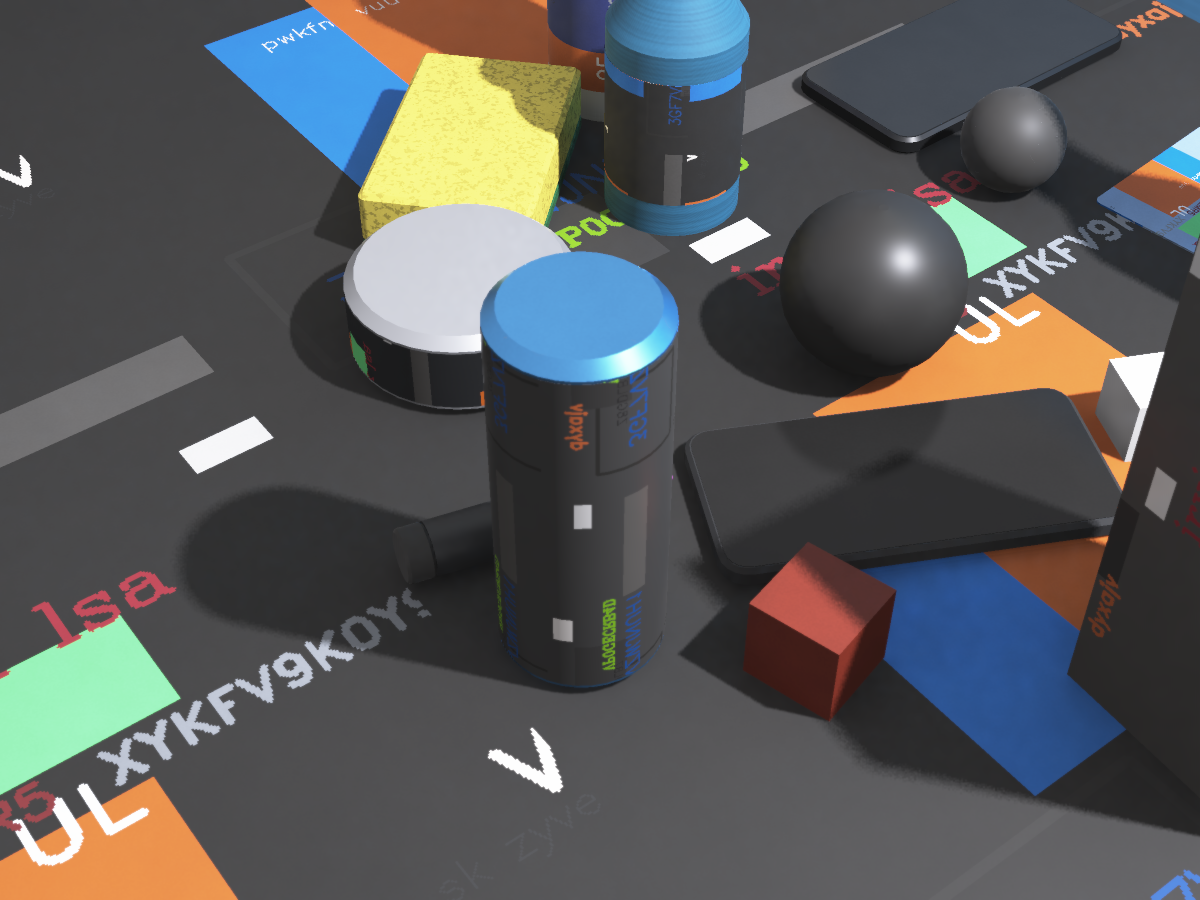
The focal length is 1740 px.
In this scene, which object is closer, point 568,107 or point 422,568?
point 422,568

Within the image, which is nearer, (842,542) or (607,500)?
(607,500)

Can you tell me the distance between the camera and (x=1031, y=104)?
695 mm

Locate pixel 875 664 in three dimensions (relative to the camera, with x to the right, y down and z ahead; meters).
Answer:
(0.086, 0.067, 0.543)

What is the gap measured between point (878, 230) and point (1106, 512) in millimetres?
122

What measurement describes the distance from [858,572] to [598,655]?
0.273ft

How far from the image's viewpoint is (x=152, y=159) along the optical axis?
0.740m

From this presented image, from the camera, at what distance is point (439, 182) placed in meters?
0.679

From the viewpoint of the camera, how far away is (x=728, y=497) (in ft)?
1.923

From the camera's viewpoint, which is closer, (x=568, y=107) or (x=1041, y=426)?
(x=1041, y=426)

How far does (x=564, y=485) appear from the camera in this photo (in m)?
0.472

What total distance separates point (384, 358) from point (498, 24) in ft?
0.864

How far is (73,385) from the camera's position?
0.638 metres

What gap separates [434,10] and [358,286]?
0.831 feet

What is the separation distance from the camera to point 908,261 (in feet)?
1.952

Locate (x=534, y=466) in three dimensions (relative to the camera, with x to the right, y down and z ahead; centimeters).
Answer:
(-1.8, 0.4, 47.1)

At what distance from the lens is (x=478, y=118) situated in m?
0.710

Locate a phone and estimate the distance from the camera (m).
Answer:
(955,65), 0.778 m
